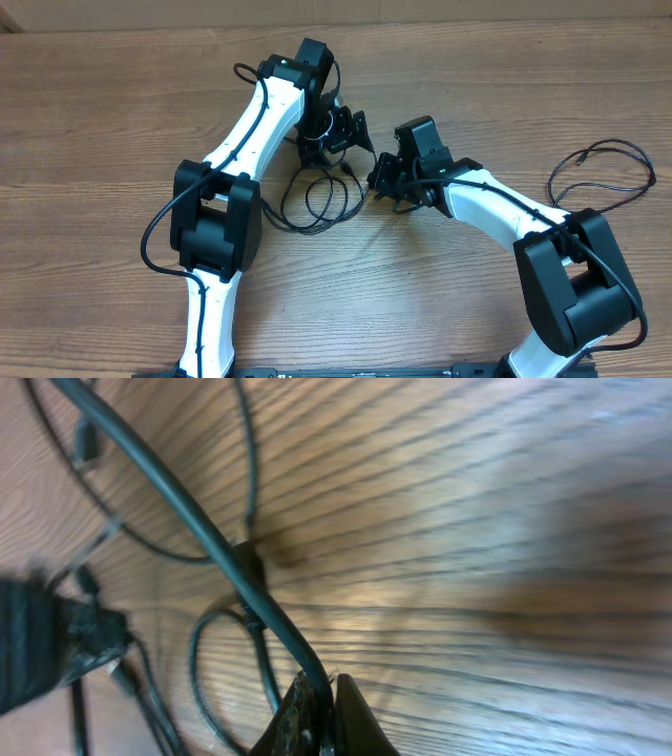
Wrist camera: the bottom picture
Operator: So how far away from us is the spot at (32, 715) in this picture?
A. 44 centimeters
B. 69 centimeters
Robot: A.
Operator: So how far away from us is the spot at (418, 557) in this picture?
A. 21 centimeters
B. 40 centimeters
C. 12 centimeters
Robot: C.
Operator: So how far away from us is the spot at (599, 466) in this picture?
A. 8 centimeters
B. 21 centimeters
C. 13 centimeters
Robot: A.
Operator: So how far away from us is the spot at (369, 541) in this picture?
A. 12 centimeters
B. 27 centimeters
Robot: A.
Operator: So how far away from us is the spot at (396, 670) in this picture?
A. 13 centimeters
B. 26 centimeters
Robot: A.
Operator: So how far away from us is the spot at (332, 645) in this picture?
A. 14 centimeters
B. 21 centimeters
C. 30 centimeters
D. 10 centimeters
Robot: A.
Operator: Distance of the spot at (454, 606) from the lens?
A. 19 centimeters
B. 11 centimeters
Robot: B.
Operator: Quick check: how far is the spot at (332, 645) from the spot at (369, 541)?
A. 8 centimeters
B. 5 centimeters
C. 3 centimeters
D. 2 centimeters
Robot: B.
